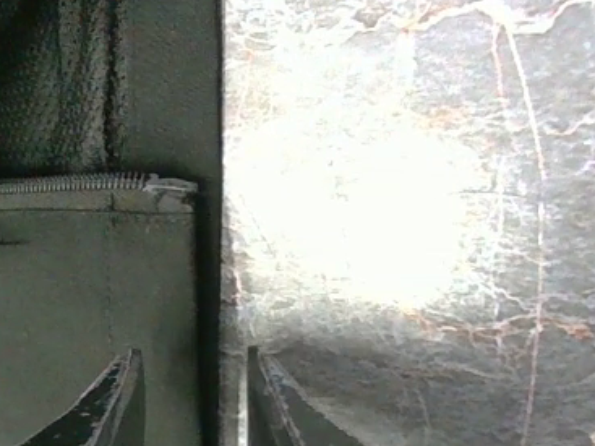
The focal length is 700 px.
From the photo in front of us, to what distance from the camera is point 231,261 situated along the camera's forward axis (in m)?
0.156

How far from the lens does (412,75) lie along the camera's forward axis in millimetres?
133

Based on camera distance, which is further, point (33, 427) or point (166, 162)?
point (33, 427)

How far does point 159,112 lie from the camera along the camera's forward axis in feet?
0.532

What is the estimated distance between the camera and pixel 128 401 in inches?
4.40

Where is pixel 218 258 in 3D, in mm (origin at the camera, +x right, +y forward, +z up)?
(-18, 157, -8)

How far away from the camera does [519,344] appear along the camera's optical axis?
0.125 metres

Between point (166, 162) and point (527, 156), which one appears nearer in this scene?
point (527, 156)

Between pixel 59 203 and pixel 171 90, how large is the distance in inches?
1.58

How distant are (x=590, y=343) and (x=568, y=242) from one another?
0.055 feet

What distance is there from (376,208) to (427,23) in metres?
0.034

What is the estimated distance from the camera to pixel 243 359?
6.11 inches

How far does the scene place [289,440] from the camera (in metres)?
0.095

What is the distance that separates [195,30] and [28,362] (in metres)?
0.098

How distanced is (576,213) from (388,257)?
0.033 m

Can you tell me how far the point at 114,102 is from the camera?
0.167 metres

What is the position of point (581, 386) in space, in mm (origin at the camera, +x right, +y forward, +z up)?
(46, 120, -27)

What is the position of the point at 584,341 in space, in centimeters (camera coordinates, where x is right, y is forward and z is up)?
(4.6, 12.0, -2.0)

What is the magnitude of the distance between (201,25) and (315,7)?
28mm

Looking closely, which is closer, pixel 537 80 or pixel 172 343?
pixel 537 80

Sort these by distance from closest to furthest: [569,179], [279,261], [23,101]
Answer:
[569,179], [279,261], [23,101]

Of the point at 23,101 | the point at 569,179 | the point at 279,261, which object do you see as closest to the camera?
the point at 569,179

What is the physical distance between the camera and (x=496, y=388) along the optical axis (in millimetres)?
127
